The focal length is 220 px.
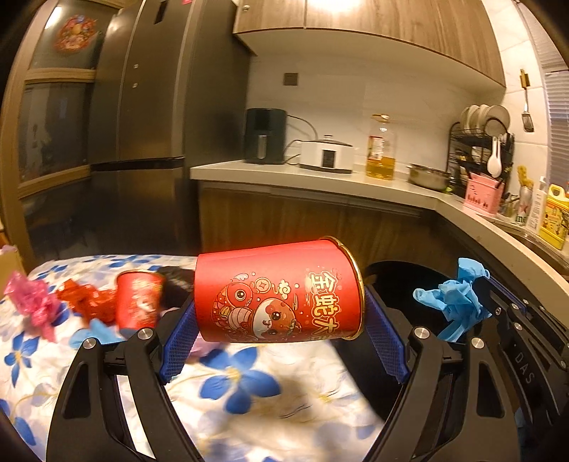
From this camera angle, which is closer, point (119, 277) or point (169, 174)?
point (119, 277)

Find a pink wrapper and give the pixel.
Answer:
(32, 299)

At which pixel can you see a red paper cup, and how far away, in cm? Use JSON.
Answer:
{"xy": [277, 291], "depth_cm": 9.9}

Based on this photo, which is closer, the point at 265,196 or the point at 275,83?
the point at 265,196

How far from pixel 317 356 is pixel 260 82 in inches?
56.05

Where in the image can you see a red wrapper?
[85,299]

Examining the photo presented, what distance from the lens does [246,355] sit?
24.6cm

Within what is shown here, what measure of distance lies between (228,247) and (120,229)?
594mm

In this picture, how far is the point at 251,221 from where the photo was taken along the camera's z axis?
86.9cm

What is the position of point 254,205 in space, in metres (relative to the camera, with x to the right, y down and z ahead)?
(-0.111, -0.106, 0.842)

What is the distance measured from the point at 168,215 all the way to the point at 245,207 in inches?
12.57

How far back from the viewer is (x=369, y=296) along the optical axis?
97 mm

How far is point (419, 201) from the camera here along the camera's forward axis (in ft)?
2.21

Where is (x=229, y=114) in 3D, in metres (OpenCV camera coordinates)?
(-0.286, -0.640, 1.040)

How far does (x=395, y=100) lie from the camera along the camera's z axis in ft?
3.32

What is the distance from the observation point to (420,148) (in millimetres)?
1075

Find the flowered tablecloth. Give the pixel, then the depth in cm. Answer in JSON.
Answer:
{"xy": [249, 384], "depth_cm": 20.4}

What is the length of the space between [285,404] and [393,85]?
4.880ft

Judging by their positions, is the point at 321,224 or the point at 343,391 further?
the point at 321,224

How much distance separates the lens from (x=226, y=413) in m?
0.16

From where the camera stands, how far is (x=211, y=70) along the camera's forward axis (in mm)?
752
